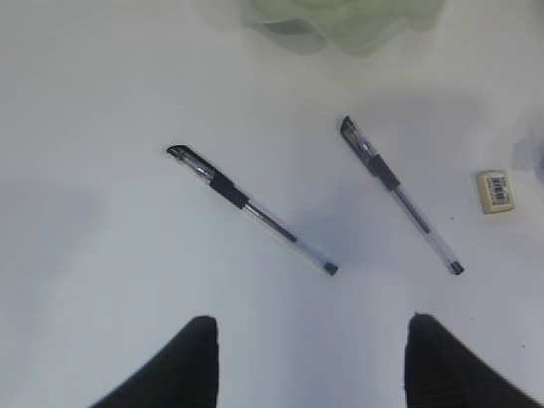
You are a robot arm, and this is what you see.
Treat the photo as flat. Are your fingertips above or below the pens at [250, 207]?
Below.
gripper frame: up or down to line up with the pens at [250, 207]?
Down.
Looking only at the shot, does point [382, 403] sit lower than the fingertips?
Yes.
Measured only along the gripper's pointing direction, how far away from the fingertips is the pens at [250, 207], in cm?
Roughly 23.5 cm.
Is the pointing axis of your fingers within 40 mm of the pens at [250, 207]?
No.
